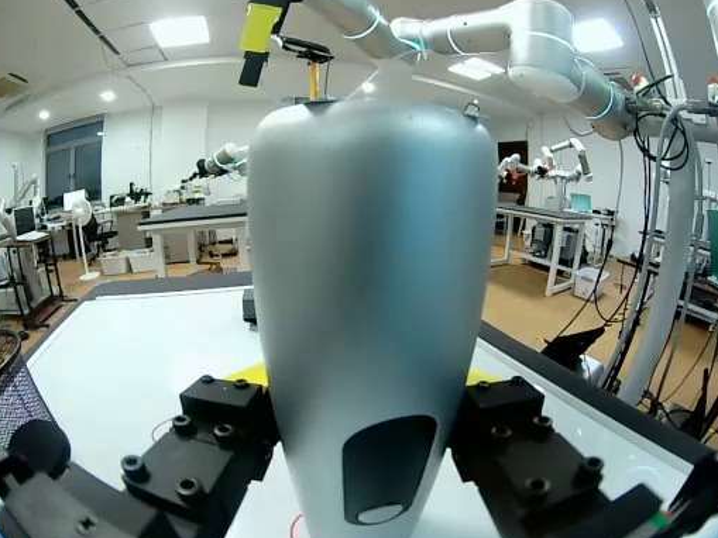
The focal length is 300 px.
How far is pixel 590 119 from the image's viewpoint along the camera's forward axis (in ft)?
1.53

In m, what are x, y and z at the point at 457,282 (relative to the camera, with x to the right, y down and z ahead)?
(0.021, 0.003, 0.061)

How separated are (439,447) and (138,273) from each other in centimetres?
378.1

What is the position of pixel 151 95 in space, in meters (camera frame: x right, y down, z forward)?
(-3.242, -2.624, 3.181)

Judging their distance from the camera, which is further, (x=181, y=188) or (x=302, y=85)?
(x=302, y=85)

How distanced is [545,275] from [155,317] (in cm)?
363.9

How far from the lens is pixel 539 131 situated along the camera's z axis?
468.1cm

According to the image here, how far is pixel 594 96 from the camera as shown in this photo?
37.5cm

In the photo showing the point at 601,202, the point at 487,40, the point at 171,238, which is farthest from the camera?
the point at 601,202

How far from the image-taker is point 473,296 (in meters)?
0.07

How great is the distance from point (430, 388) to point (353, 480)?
0.126 feet

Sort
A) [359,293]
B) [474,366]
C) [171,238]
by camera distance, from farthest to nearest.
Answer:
[171,238], [474,366], [359,293]

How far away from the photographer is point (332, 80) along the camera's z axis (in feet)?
12.49

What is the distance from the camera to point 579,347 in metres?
0.85

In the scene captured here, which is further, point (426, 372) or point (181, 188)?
point (181, 188)

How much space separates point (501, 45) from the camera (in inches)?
15.50

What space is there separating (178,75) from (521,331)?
15.502 feet

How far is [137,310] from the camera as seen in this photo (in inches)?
14.66

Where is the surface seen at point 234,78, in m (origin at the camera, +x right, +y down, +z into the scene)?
(-1.770, -2.650, 3.294)

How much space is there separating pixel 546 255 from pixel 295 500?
384.0 cm

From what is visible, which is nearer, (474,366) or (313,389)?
(313,389)

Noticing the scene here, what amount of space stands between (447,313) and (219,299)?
0.46m

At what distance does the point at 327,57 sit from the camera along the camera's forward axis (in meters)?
1.23
